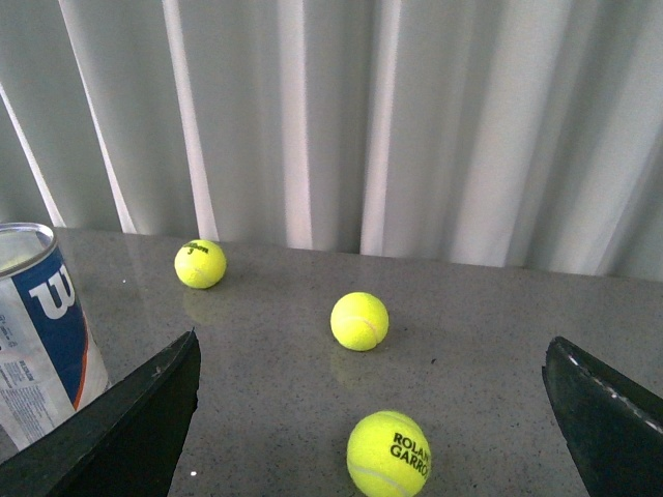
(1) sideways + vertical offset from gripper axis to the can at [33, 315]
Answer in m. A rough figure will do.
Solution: Left 0.18m, then down 0.08m
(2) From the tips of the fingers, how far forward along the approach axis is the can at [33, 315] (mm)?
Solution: 115mm
